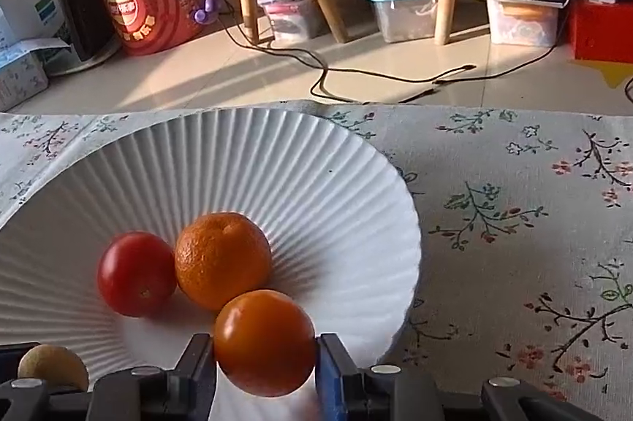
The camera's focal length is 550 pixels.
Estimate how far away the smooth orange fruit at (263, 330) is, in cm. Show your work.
Actual span ≈ 2.8 cm
Edge pixels: (263, 289), (263, 397)
Apparent span = 397 - 289 = 108 px
Distance = focal length × actual span / apparent span = 550 × 2.8 / 108 = 14.3 cm
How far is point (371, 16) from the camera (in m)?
1.139
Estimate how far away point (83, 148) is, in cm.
37.7
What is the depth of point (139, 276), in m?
0.225
